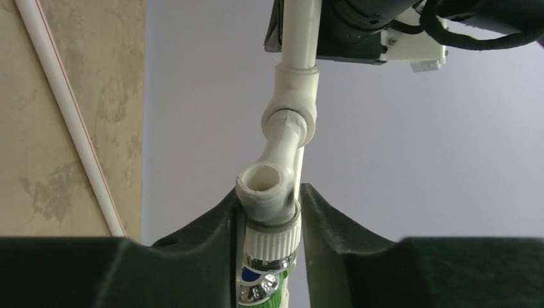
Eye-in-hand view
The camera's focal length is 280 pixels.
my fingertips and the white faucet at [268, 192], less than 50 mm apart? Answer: Yep
